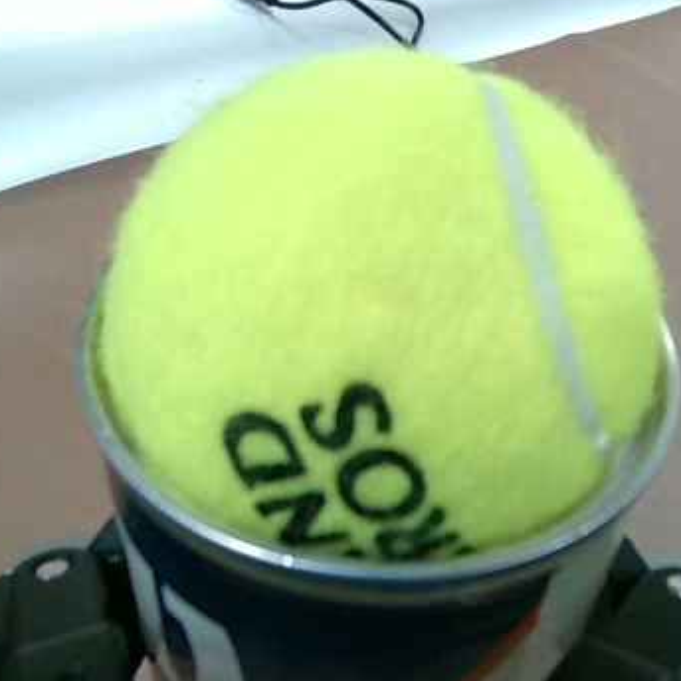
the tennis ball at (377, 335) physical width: 6.3cm
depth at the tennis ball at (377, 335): 7.5cm
